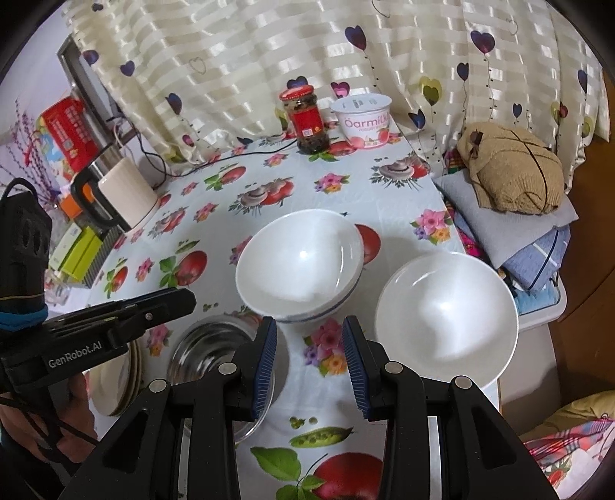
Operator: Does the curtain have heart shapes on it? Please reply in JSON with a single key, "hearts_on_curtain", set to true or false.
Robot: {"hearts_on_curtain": true}
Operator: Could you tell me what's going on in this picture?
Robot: A black gripper labelled GenRobot is held over a table with a fruit-and-vegetable-print cloth, where bowls, a jar and a tub sit in front of a patterned curtain.
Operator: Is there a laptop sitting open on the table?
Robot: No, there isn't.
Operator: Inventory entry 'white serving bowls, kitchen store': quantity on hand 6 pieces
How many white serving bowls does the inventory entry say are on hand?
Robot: The entry lists 6 pieces on hand.
Operator: What's the camera depth reading for the tomato-print bench @ [268, 200] (cm)?
Robot: 38.2
